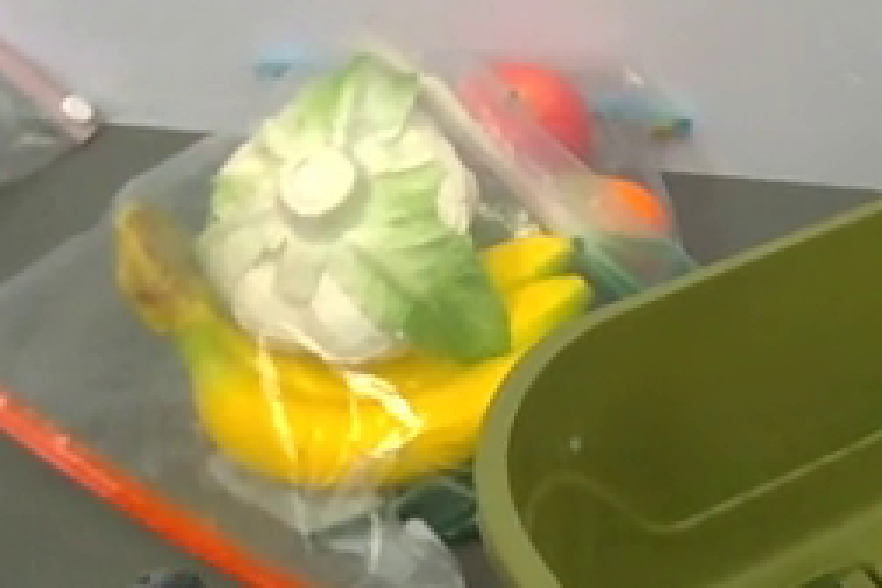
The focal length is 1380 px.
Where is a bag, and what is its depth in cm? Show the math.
Pixel: (267, 362)
Edge pixels: (183, 549), (441, 72)
Size in pixels = sqrt((441 - 183)^2 + (549 - 72)^2) = 542 px
Physical size ≈ 23.1 cm
Depth = focal length * physical size / size in pixels = 1380 * 23.1 / 542 = 58.8 cm
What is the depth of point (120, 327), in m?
0.581
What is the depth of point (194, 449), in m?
0.575
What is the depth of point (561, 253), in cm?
57.3
